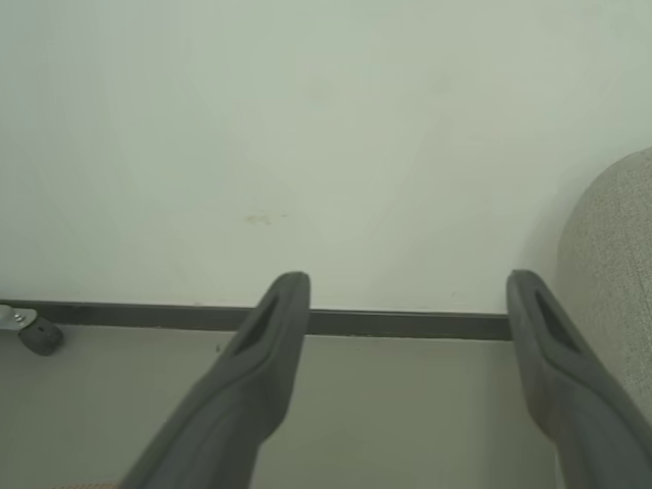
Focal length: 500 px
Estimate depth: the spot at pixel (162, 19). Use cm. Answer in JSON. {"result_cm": 52.3}
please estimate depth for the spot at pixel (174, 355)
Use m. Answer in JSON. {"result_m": 0.797}
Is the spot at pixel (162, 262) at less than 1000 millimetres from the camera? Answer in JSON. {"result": true}
